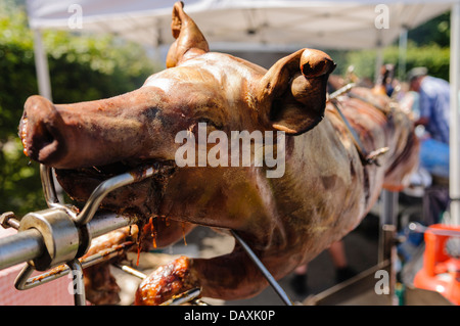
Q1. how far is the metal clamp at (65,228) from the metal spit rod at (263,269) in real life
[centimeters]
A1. 38.4

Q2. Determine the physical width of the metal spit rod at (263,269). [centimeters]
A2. 1.0

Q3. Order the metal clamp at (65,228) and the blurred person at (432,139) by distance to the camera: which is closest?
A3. metal clamp

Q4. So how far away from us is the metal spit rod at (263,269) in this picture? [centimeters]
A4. 91.1

